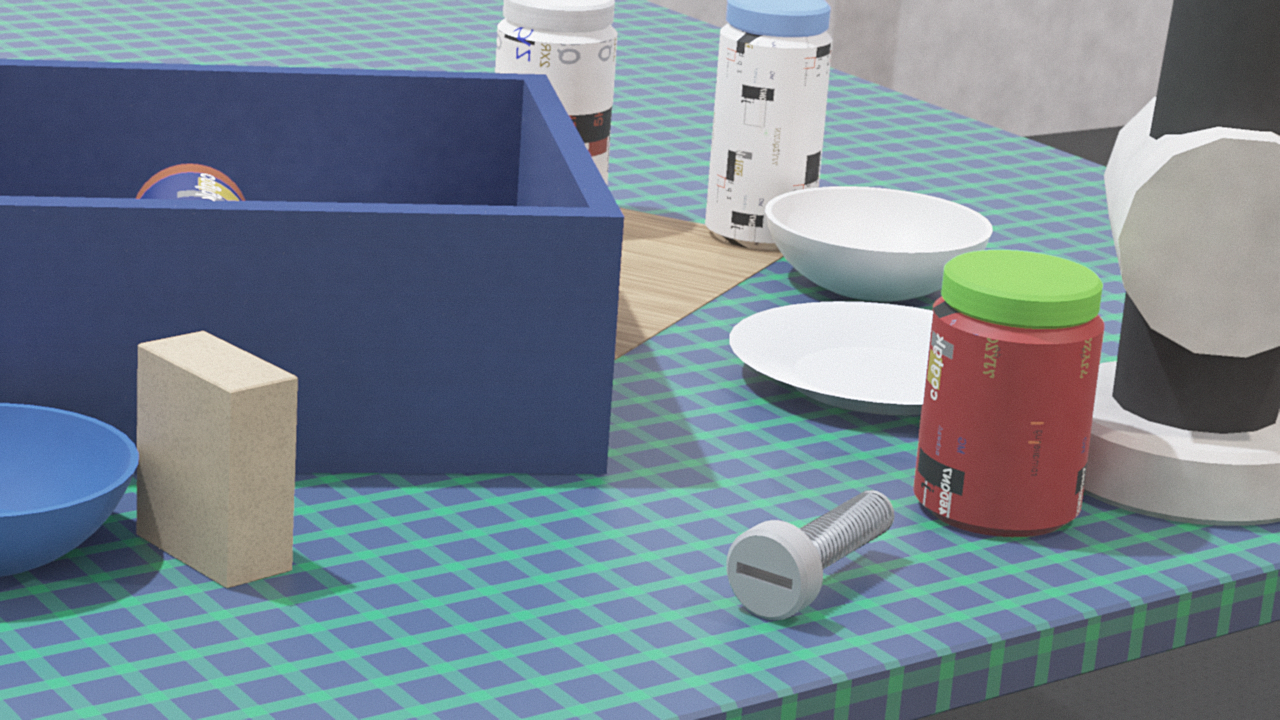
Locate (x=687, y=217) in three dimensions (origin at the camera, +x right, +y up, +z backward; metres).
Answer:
(0.028, 0.085, -1.638)

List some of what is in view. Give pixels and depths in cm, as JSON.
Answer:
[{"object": "jar", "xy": [1009, 393], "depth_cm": 117.3}, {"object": "bowl", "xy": [875, 230], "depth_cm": 157.5}]

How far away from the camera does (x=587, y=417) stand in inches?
48.24

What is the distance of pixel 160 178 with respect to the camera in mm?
1318

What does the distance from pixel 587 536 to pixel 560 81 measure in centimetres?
43.1

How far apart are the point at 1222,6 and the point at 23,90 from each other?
594 millimetres

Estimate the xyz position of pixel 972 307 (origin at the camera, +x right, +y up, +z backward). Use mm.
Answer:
(141, 22, -1173)

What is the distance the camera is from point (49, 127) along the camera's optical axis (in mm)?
1392

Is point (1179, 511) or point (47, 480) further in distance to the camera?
point (1179, 511)

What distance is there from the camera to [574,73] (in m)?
1.53

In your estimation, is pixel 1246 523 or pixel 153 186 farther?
pixel 153 186

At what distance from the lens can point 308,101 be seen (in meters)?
1.41

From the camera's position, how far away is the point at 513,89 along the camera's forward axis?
56.07 inches

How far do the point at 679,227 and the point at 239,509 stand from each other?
1.883ft

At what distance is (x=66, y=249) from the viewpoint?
1.16 m

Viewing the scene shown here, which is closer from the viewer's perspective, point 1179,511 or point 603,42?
point 1179,511

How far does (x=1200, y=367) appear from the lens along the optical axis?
123.2cm

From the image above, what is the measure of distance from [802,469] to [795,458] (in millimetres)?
14
